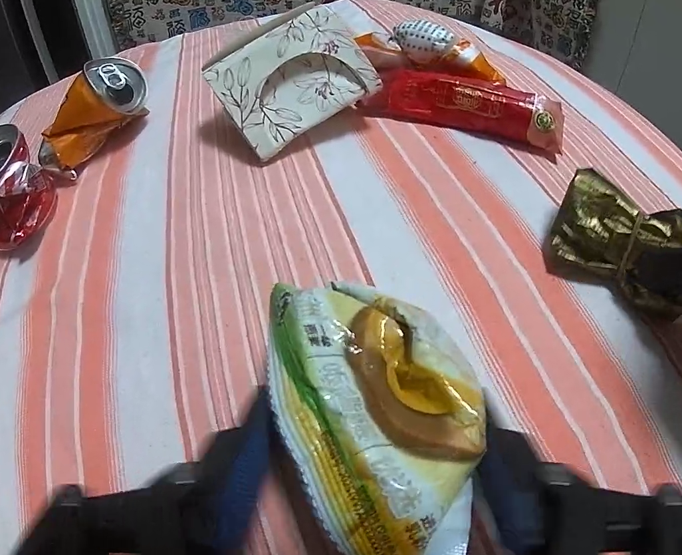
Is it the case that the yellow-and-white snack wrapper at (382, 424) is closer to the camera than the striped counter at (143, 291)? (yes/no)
Yes.

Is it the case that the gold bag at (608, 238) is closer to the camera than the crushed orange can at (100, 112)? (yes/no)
Yes.

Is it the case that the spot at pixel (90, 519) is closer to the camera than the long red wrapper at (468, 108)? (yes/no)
Yes.

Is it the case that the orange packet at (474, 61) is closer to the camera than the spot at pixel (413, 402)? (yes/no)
No.

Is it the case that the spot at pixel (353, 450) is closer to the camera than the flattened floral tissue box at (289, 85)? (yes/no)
Yes.

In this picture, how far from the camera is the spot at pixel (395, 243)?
Approx. 17.7 centimeters.

